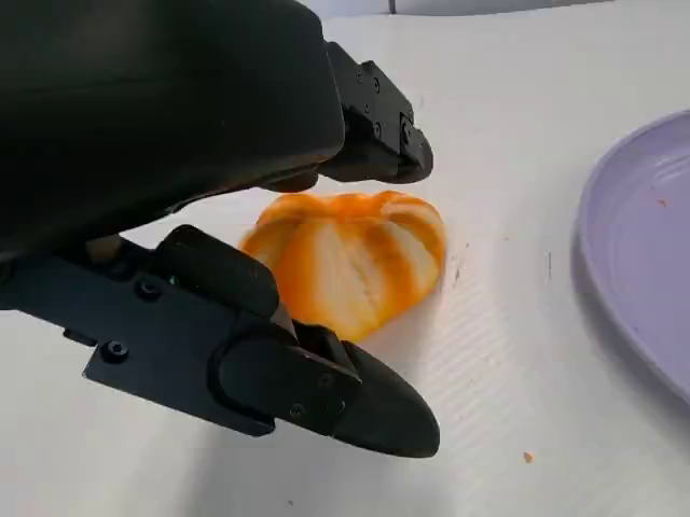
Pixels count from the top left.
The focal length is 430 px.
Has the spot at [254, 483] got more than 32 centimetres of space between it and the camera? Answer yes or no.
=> no
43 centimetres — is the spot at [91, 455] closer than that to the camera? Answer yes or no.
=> yes
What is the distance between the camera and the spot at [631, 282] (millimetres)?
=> approx. 205 millimetres
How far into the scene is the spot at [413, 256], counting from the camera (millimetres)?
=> approx. 200 millimetres
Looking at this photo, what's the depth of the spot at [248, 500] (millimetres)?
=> approx. 180 millimetres
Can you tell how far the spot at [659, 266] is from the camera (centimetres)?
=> approx. 20.7 centimetres
